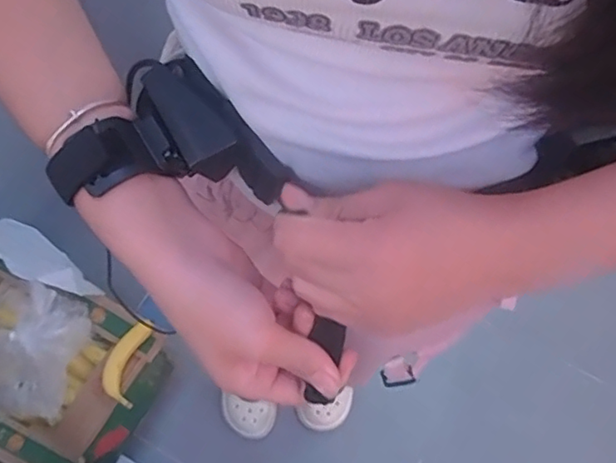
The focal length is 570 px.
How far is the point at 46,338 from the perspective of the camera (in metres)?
1.023

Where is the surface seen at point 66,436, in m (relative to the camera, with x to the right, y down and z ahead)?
(-0.447, 0.378, 1.046)

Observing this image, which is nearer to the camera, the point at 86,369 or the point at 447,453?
the point at 86,369

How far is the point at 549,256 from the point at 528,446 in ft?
3.788

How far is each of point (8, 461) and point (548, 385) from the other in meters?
1.140

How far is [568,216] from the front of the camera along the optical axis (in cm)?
28.0

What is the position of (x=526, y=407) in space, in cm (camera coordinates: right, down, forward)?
(48.3, 38.9, 133.2)

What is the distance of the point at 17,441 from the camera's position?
1.029 m

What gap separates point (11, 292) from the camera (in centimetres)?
109.7

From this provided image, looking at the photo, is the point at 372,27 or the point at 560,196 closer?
the point at 372,27

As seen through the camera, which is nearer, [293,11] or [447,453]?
[293,11]

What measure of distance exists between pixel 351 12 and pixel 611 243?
0.571 ft

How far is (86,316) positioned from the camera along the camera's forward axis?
107.6 centimetres

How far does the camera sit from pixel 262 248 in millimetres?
392

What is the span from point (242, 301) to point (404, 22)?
158mm

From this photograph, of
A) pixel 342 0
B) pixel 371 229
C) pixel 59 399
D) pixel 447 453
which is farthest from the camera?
pixel 447 453

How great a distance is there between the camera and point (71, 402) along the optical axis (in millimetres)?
1080

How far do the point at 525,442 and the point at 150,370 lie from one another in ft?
2.671

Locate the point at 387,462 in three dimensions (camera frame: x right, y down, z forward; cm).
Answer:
(17.0, 49.8, 128.2)

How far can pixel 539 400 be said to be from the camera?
1.347 meters

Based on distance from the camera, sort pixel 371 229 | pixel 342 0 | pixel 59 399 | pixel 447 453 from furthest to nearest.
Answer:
pixel 447 453 > pixel 59 399 > pixel 371 229 > pixel 342 0

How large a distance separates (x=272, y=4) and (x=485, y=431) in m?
1.280

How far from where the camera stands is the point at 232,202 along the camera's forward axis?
0.373 meters
